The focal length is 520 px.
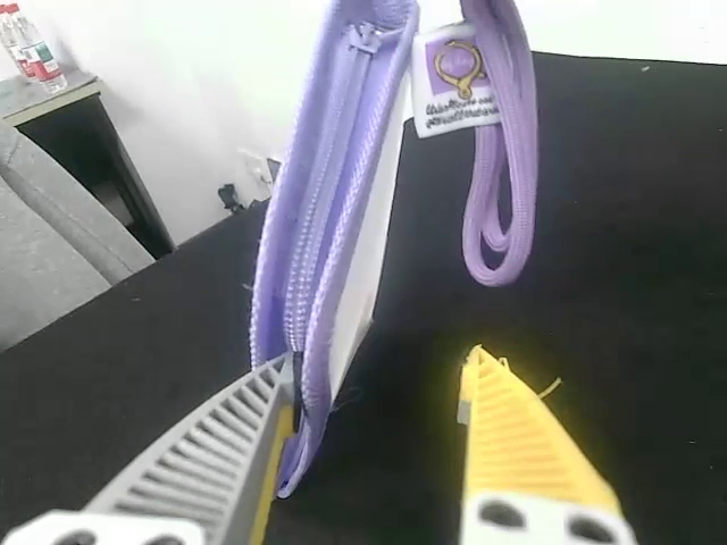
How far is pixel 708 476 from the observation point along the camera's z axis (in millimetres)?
235

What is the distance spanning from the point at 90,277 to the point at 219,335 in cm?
31.2

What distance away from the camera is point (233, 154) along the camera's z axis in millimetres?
1462

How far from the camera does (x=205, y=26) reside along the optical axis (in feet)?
3.962

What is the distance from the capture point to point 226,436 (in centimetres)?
9.5

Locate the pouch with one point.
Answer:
(341, 193)

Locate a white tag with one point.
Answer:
(454,80)

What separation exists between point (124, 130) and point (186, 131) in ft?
0.771

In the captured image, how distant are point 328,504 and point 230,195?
1429mm

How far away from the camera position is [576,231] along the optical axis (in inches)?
15.49

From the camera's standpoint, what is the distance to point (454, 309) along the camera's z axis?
1.177 feet

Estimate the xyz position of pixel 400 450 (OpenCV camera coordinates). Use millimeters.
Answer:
(27, 101, 282)

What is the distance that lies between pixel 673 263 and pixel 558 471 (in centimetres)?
31.3

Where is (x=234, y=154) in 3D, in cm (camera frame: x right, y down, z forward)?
(-32.6, -31.1, 145.8)

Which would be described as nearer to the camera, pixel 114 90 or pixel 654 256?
pixel 654 256

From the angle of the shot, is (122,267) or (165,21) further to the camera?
(165,21)

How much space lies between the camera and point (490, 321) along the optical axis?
13.44 inches

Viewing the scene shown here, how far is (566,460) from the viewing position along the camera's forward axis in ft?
0.294
